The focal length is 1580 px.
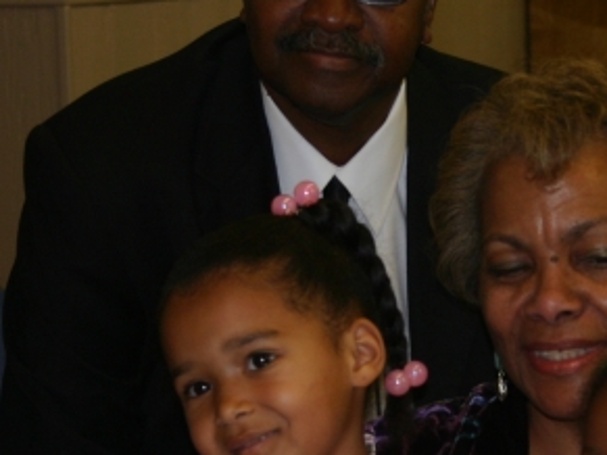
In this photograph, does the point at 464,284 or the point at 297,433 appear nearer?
the point at 297,433

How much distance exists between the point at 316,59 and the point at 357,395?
0.54 m

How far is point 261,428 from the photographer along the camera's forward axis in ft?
5.98

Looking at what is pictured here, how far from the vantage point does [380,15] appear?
7.33 feet

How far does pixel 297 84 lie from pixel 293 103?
0.05 metres

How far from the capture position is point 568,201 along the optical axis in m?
2.06

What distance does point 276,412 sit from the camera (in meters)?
1.83

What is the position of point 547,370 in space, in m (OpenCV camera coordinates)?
(0.32, 0.19, 2.04)

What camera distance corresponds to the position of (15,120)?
17.2 feet

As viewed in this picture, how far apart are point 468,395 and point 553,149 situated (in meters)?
0.39

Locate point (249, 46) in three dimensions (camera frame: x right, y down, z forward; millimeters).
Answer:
(-81, -271, 2396)

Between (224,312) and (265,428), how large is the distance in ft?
0.48

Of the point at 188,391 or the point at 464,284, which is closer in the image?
the point at 188,391

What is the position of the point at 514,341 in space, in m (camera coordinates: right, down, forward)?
(0.28, 0.15, 2.08)

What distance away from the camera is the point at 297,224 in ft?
6.68

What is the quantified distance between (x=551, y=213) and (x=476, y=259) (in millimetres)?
186

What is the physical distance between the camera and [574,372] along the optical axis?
79.8 inches

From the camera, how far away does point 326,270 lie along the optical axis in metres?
1.96

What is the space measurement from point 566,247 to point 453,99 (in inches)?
20.9

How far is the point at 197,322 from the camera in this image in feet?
6.14
